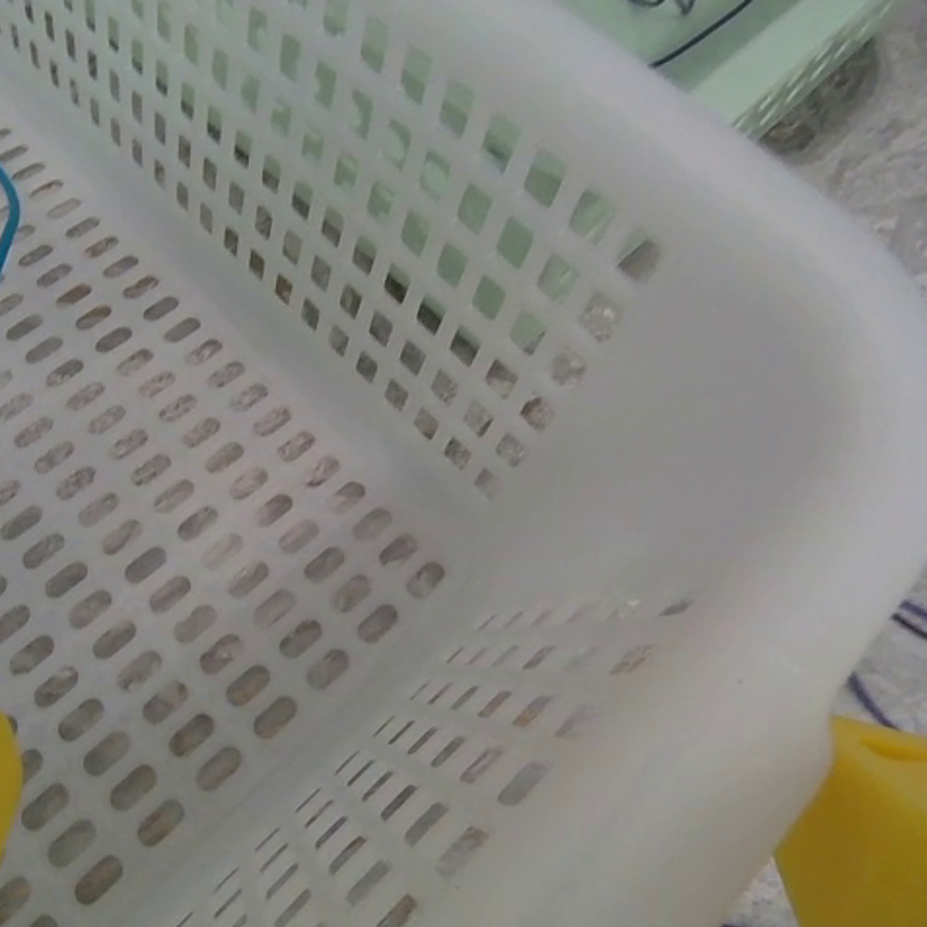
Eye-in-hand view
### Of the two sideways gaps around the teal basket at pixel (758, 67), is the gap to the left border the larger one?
yes

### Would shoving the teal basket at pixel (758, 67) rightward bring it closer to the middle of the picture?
no

